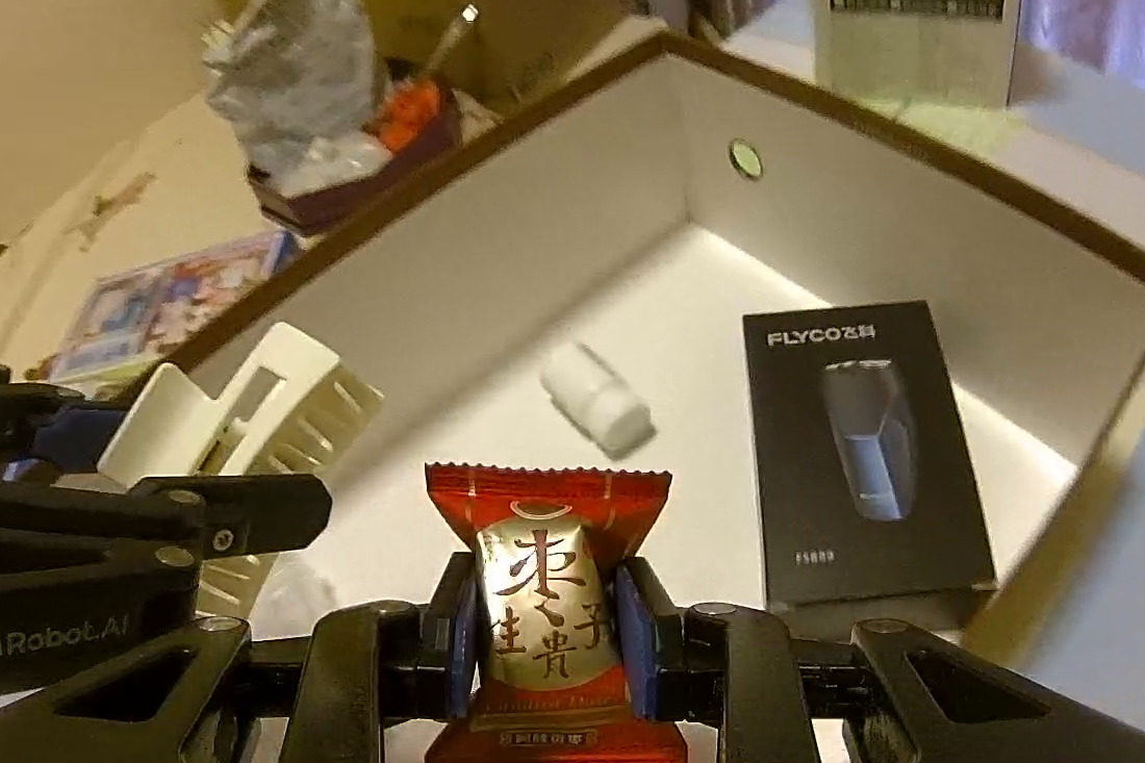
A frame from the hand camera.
Check the length of the small white cylinder. I need it in meters. Number only.
0.055
Report the depth value at the black shaver carton. I need it in meters. Number only.
0.237
How wide is the small white cylinder where the fingers would close on it in meters? Number only.
0.028
Between the red-and-gold wrapped candy near column 545, row 606 and the open white box near column 946, row 158, how far is it in meters? Number only.
0.209
